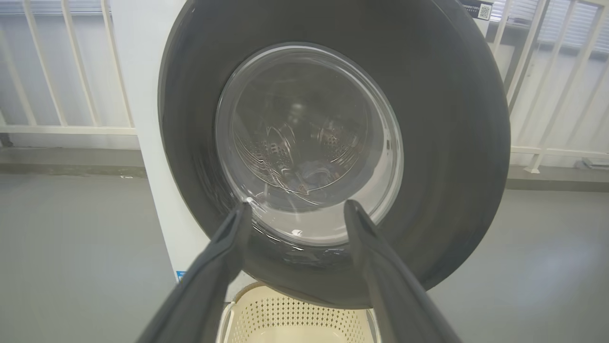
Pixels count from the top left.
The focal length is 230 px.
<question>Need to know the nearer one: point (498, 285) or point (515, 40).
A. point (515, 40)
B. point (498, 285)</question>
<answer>B. point (498, 285)</answer>
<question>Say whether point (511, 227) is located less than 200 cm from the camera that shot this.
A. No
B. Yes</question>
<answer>B. Yes</answer>
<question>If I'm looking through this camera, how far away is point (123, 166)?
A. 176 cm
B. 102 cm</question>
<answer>B. 102 cm</answer>
